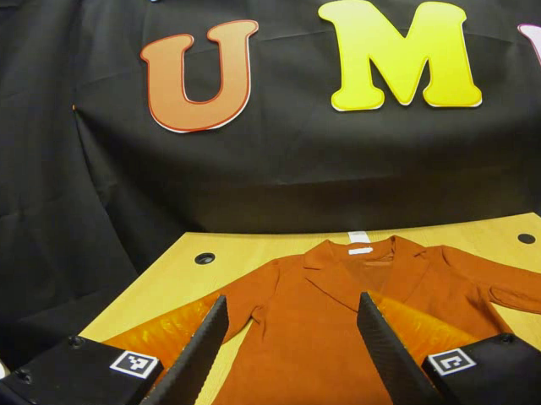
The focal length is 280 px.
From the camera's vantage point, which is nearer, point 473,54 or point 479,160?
point 473,54

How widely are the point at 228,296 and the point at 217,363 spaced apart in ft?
0.581

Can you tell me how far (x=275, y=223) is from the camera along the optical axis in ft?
2.359

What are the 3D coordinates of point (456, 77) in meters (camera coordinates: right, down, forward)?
(0.401, -0.309, 0.425)

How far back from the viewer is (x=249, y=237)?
29.60 inches

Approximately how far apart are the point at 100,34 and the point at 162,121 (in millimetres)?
449

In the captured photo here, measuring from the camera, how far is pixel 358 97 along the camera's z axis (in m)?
0.500

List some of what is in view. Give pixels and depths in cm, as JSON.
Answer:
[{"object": "light wooden table", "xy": [163, 275], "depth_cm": 60.2}, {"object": "rust-orange garment", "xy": [308, 349], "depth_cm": 34.4}]

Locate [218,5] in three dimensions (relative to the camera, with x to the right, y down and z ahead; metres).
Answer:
(-0.147, -0.553, 0.495)

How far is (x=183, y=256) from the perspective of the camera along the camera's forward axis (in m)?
0.683

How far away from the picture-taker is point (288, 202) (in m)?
0.664

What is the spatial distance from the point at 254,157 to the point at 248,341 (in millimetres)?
435

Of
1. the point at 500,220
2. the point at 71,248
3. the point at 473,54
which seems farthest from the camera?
the point at 71,248

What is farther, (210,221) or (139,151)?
(210,221)

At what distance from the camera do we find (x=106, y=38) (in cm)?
56.5

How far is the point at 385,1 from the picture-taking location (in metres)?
0.398

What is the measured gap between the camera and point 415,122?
49.2 centimetres

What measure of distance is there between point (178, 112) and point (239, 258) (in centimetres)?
43.6
